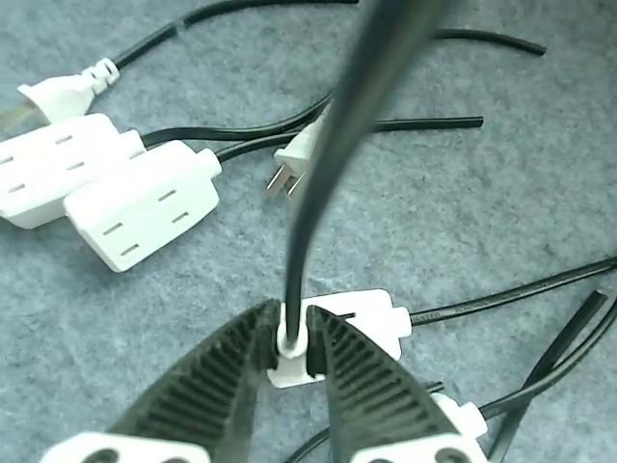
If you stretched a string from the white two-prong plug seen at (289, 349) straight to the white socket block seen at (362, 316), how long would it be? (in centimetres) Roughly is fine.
roughly 5 centimetres
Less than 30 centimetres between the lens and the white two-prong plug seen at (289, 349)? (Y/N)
Y
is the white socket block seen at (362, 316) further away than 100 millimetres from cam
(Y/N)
Y
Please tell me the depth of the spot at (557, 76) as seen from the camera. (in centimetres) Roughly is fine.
roughly 22 centimetres
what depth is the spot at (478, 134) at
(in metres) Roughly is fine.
roughly 0.21 metres
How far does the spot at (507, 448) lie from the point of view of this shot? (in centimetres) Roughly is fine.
roughly 17 centimetres
